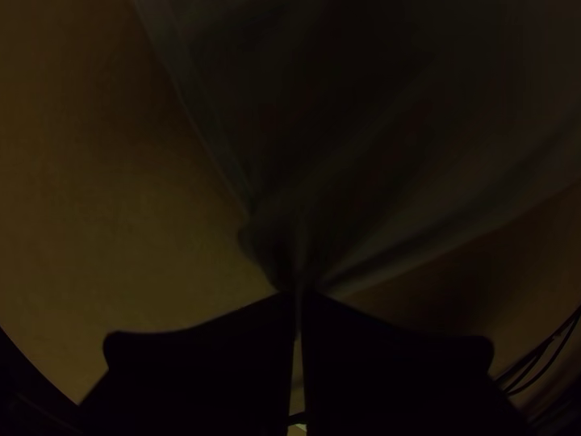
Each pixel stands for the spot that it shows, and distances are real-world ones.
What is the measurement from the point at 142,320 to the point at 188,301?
0.032 meters

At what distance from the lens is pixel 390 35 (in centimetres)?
7.7

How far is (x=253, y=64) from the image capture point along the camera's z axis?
7.9cm

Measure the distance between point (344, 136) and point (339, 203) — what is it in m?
0.023

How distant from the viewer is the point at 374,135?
0.088 m

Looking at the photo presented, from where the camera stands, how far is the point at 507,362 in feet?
0.524

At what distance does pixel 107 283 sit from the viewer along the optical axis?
111mm

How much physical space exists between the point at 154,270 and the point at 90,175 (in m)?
0.049

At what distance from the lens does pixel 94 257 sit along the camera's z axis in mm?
106

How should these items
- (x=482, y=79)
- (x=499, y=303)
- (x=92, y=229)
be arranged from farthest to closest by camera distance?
(x=499, y=303) → (x=92, y=229) → (x=482, y=79)

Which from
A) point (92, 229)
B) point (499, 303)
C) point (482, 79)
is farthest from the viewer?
point (499, 303)

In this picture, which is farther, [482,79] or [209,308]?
[209,308]

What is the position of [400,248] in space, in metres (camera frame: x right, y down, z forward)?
(0.044, 0.012, 0.105)

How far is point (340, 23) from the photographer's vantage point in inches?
2.89

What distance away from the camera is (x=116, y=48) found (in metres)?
0.076

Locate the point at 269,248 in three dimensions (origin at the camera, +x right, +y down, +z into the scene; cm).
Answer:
(-0.7, 1.1, 10.1)

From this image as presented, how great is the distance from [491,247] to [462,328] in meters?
0.055

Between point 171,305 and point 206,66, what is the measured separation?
10.1cm

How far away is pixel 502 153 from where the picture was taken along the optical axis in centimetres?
9.0

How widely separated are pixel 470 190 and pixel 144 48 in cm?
13.8

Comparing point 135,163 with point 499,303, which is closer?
point 135,163

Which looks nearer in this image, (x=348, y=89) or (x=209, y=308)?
(x=348, y=89)

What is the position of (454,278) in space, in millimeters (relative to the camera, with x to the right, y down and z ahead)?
(81, 30, 119)
